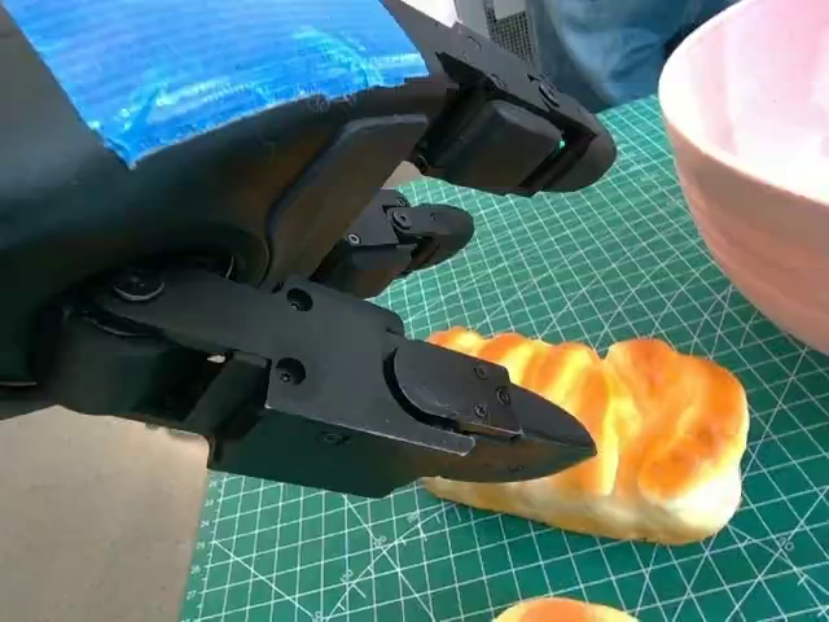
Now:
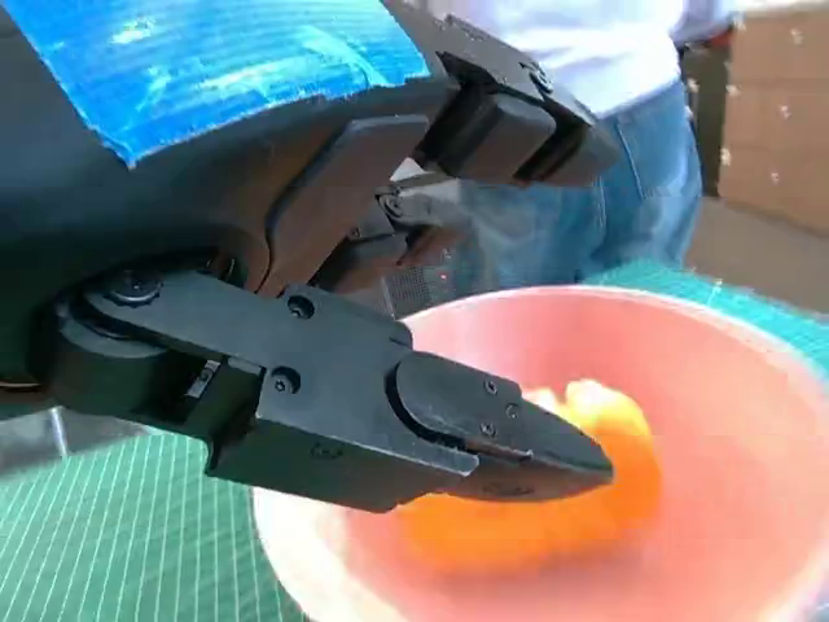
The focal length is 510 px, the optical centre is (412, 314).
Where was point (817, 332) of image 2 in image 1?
out of view
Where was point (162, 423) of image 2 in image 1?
on the gripper
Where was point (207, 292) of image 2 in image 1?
on the gripper
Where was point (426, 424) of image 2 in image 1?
on the gripper
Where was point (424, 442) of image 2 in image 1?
on the gripper
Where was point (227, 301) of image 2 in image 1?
on the gripper
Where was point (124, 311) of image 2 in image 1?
on the gripper
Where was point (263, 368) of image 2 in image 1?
on the gripper
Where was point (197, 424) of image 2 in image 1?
on the gripper
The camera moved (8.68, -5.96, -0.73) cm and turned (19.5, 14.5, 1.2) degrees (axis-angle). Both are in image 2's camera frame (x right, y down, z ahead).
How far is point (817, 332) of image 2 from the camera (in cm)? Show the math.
Match in image 1: out of view, so can't triangulate
Depth by eye: about 34.3 cm
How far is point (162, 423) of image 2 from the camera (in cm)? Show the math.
Match in image 1: it moves with the camera, so can't triangulate
Depth by eye: about 7.3 cm
